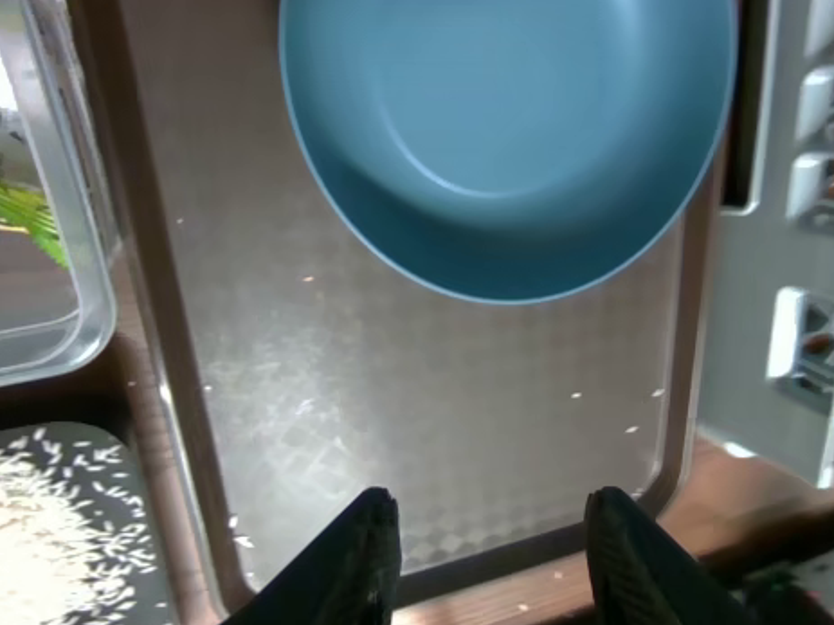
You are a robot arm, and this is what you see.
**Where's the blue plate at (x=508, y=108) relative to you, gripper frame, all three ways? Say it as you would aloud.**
one centimetre right, three centimetres up, twenty-three centimetres forward

